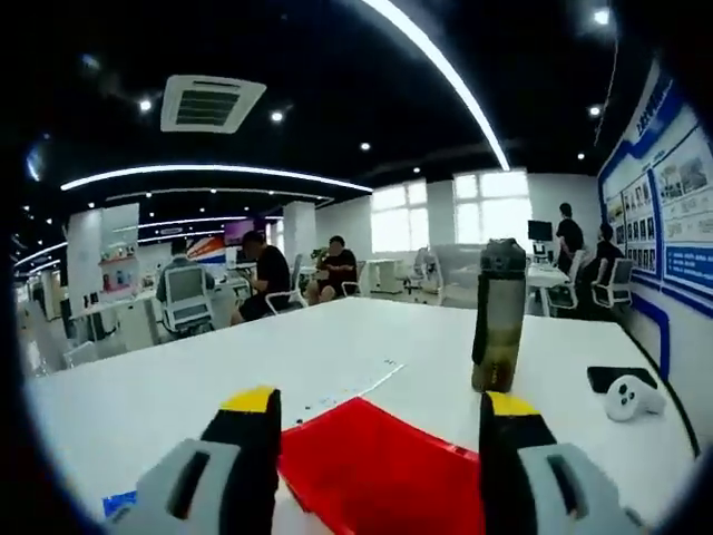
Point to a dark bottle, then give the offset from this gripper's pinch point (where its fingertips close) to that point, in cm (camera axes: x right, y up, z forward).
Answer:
(498, 318), offset (18.0, 0.8, 17.0)

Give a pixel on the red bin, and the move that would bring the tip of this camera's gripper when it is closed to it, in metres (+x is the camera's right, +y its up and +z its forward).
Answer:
(384,469), offset (0.013, -0.098, 0.026)

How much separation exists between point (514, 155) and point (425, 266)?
9.126ft

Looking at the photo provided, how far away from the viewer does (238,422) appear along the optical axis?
0.228 feet

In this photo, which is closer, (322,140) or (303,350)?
(303,350)

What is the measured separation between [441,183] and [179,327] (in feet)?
16.883

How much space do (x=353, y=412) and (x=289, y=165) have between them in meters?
4.493

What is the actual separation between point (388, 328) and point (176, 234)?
6.540 meters

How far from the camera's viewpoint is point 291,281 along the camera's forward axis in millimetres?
2349

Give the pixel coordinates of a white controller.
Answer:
(634, 395)

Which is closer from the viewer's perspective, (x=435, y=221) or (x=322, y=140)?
(x=322, y=140)

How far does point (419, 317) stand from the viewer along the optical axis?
0.765 metres

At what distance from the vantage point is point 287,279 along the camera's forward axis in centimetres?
222.5

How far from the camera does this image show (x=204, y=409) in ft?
0.901

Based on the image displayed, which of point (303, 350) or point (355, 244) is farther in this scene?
point (355, 244)

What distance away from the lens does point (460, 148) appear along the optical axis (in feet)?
11.150

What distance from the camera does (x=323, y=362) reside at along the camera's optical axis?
18.56 inches

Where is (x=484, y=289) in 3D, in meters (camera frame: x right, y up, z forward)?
(0.152, -0.001, 0.295)

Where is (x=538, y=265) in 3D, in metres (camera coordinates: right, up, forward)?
(2.170, 0.291, 2.500)

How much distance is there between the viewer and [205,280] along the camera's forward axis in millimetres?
1952
